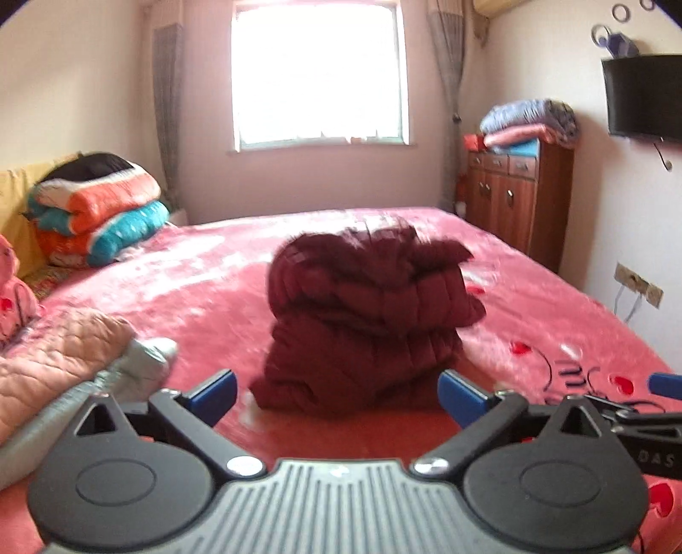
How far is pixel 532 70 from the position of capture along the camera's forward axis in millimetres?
1384

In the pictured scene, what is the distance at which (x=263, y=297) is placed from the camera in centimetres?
68.2

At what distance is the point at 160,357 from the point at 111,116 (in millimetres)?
2033

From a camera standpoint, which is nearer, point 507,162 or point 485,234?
point 485,234

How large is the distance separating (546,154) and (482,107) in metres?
1.014

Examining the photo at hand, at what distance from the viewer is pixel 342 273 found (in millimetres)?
375

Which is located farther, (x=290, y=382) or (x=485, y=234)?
(x=485, y=234)

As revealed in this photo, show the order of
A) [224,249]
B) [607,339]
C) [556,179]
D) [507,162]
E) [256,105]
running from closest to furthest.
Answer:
1. [607,339]
2. [224,249]
3. [556,179]
4. [507,162]
5. [256,105]

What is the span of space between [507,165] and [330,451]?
76.38 inches

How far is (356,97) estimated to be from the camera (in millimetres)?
2076

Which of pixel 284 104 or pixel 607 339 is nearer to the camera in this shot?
pixel 607 339

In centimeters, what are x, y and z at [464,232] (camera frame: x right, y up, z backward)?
(47.2, 24.5, -109.2)

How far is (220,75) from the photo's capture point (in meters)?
1.799

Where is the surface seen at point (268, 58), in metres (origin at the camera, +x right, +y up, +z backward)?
(-0.526, 1.817, -1.846)

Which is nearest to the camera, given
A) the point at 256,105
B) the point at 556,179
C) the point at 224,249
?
the point at 224,249

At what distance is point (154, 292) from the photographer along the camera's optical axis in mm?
727

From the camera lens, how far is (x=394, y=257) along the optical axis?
37.3 cm

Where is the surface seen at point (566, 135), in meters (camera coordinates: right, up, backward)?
(1.219, 0.869, -1.190)

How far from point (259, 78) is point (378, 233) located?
90.03 inches

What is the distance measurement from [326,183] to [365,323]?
2106 mm

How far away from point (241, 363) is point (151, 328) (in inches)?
9.96

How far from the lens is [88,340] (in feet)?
1.276

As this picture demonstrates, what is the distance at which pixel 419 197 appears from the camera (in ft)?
7.772
